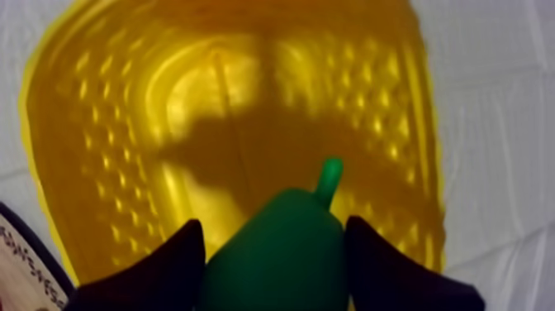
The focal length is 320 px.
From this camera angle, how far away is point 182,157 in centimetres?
21.7

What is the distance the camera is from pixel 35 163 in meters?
0.109

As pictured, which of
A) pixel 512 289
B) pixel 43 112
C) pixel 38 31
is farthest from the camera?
pixel 512 289

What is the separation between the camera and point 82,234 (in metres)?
0.132

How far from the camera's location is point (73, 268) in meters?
0.119

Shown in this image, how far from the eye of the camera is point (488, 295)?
27.8cm

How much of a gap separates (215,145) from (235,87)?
0.139 ft

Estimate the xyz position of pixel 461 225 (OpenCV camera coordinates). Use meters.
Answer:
(0.158, 0.062, 0.255)

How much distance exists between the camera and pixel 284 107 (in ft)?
0.717

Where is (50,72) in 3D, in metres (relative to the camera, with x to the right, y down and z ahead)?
(-0.109, -0.039, 0.115)

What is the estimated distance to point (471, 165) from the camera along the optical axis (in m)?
0.244

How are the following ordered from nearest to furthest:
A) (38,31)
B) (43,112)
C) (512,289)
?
(43,112) < (38,31) < (512,289)

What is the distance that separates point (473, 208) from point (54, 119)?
1.035ft

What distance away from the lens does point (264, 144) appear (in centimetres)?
22.1

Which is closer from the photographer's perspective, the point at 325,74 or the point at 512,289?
the point at 325,74

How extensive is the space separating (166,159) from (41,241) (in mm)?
162

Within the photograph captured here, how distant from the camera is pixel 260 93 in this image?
0.706ft

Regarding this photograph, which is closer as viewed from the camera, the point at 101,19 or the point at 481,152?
the point at 101,19

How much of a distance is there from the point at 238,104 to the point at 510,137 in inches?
9.51

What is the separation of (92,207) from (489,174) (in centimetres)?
30.3

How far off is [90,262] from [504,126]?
32.3 centimetres

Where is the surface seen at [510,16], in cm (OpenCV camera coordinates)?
(20.6, -12.8, 22.1)
